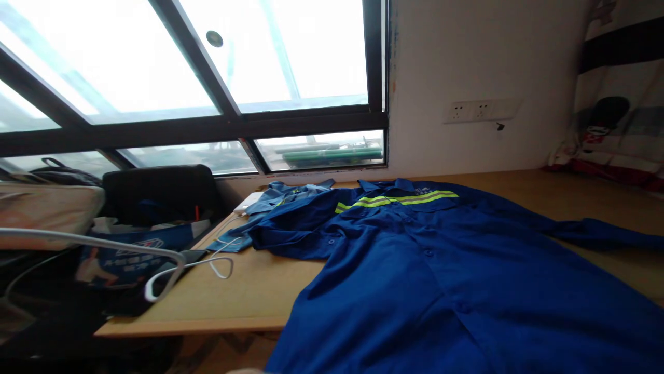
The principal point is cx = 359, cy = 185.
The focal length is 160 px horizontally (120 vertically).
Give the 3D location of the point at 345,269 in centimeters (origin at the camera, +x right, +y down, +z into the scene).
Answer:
(-2.9, 22.5, 32.5)

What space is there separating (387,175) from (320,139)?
0.821 m

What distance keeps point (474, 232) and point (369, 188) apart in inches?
14.77

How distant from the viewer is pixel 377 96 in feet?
1.895

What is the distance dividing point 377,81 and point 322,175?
52.0 centimetres

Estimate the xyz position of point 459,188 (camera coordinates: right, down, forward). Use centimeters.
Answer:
(38.2, 1.9, 61.7)

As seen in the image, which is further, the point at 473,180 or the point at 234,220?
the point at 473,180

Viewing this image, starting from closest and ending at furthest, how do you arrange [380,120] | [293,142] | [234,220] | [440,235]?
[440,235], [234,220], [380,120], [293,142]

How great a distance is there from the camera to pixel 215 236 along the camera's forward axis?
1.593ft

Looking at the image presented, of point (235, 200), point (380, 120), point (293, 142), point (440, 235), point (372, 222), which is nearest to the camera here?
point (440, 235)

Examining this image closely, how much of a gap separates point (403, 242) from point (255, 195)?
62.8 cm

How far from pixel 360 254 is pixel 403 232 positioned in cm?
13.8

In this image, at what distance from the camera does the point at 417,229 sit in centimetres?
42.0

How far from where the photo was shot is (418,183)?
670 mm

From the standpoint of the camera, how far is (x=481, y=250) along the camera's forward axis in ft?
1.055

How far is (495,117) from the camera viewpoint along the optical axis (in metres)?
0.602

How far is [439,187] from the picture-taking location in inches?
24.90

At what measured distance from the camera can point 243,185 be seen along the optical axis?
2.522 feet

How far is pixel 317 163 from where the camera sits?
2.651 feet

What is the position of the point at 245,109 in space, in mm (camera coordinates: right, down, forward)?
(-434, -374, 611)

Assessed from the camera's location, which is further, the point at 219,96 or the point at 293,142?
the point at 293,142

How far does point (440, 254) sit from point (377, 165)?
0.537 m

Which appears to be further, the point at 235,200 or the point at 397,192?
the point at 235,200
